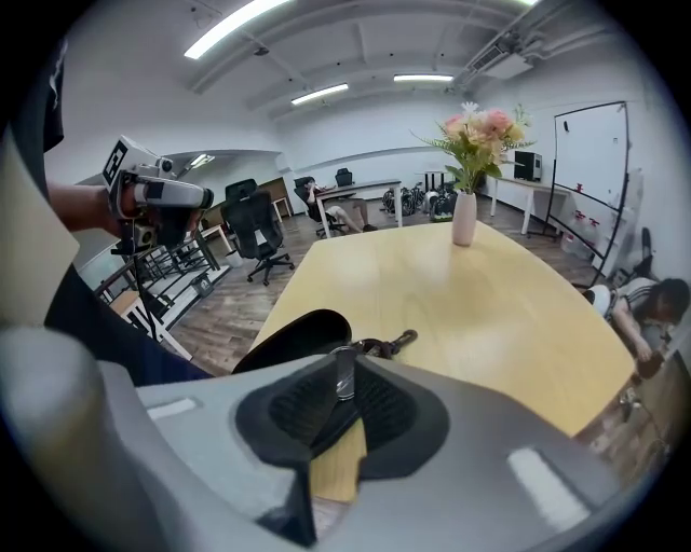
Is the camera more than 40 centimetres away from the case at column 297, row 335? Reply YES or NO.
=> NO
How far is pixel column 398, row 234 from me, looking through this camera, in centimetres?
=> 50.3 centimetres
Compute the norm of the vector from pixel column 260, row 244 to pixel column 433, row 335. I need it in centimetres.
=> 189.3 centimetres
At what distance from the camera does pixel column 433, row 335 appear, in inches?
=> 7.7 inches
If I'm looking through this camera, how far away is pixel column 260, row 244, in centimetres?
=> 168.9 centimetres
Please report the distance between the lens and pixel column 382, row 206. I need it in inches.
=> 158.4 inches
